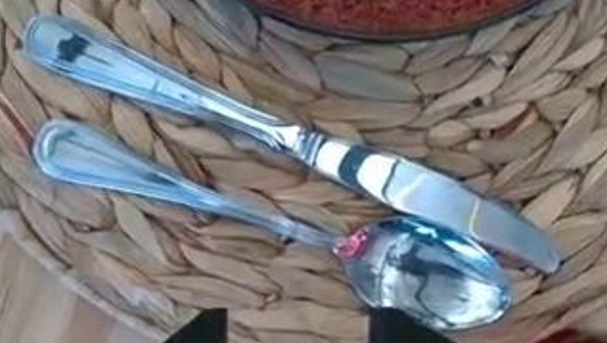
Input: If you measured straight from the surface at 202,73 to the spoon at 431,274 with a ruler, what would you get? Round it. Tell me briefly.
Output: Estimated: 11 cm.
Input: How far is the knife at 263,123 from where the picture was taken? Round it. Tell me briefly.
Output: Somewhere near 24 cm.
Input: Estimate how far from the lens the spoon at 431,274 is. Round it. Answer in a sentence.
Output: Its depth is about 21 cm.
